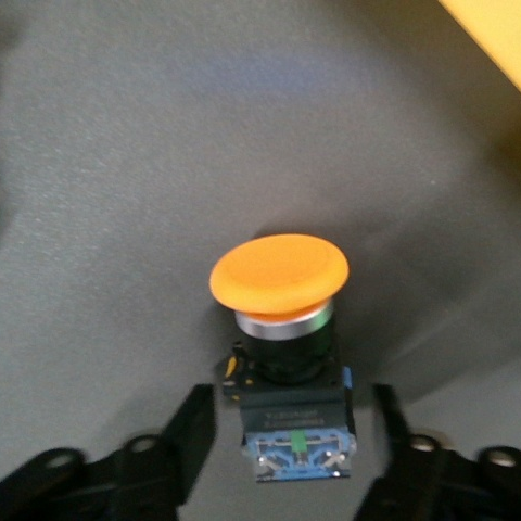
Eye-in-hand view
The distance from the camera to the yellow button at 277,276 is eleven centimetres.
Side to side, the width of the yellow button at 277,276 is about four centimetres.
